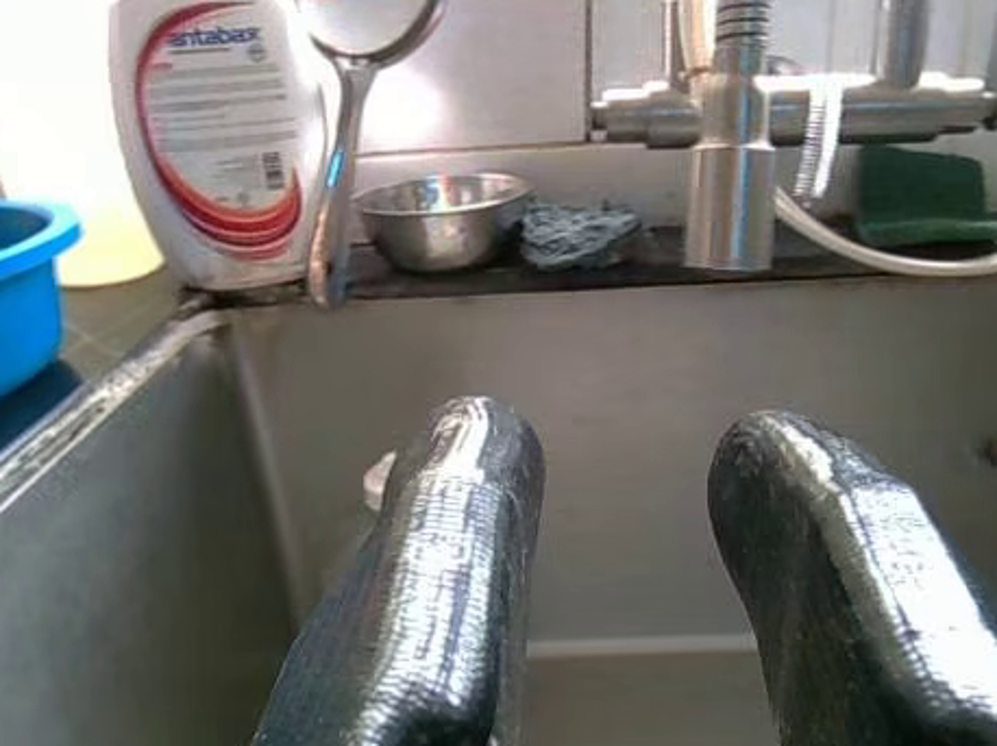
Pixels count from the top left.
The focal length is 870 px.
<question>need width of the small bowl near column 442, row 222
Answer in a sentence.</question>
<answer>I'd estimate 7.4 centimetres.</answer>
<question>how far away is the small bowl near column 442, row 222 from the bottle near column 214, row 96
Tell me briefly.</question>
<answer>~11.2 centimetres</answer>
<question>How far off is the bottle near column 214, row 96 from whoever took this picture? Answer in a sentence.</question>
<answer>I'd estimate 38.0 centimetres.</answer>
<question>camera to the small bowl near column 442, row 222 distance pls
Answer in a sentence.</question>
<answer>It's 40.3 centimetres away.</answer>
